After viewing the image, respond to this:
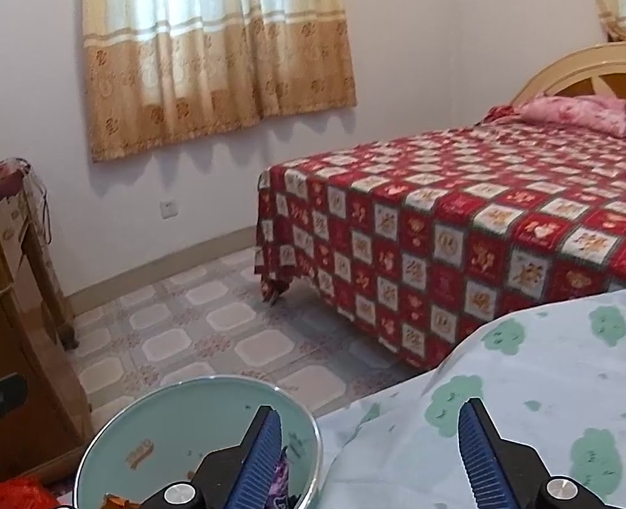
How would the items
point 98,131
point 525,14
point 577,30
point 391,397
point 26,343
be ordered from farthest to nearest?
1. point 525,14
2. point 577,30
3. point 98,131
4. point 26,343
5. point 391,397

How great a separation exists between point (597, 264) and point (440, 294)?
387mm

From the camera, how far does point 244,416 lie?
0.402m

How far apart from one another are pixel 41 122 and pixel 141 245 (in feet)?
2.788

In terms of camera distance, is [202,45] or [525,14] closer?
[202,45]

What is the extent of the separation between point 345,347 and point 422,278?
21.76 inches

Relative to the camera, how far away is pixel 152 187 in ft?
6.713

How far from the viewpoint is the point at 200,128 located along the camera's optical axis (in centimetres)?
201.5

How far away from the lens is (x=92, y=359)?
155.1 cm

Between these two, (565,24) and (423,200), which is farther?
(565,24)

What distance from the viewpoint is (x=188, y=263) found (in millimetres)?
2255

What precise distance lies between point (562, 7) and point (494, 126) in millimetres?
1120

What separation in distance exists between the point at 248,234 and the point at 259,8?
1.269 m

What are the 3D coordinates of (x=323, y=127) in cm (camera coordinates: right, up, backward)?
(4.9, 76.9, -248.3)

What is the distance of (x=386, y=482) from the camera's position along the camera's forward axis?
0.246 meters

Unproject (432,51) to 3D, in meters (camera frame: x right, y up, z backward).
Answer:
(0.805, 1.490, -2.723)

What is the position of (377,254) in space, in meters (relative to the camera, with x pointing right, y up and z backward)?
(0.160, 0.002, -1.050)

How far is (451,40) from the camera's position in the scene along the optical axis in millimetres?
2788

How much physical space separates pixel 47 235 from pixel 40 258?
31.5 cm

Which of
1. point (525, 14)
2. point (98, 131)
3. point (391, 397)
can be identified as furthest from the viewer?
point (525, 14)

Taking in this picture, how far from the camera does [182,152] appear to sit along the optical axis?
207.9 cm

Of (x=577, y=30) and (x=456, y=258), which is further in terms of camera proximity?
(x=577, y=30)

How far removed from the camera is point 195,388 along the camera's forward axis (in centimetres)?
39.4
